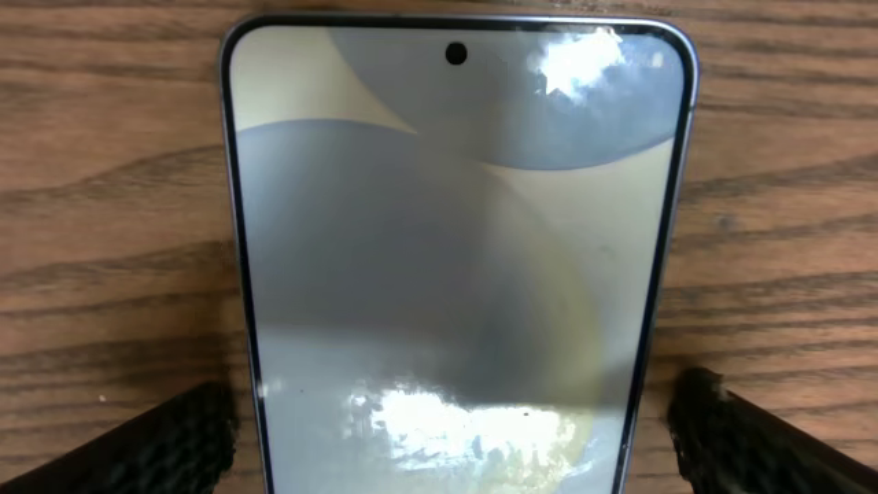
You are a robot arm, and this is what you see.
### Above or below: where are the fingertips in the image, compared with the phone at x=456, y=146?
below

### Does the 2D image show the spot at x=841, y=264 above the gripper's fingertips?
yes

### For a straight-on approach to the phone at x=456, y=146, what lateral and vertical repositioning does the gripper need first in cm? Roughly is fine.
0 centimeters right, 5 centimeters up

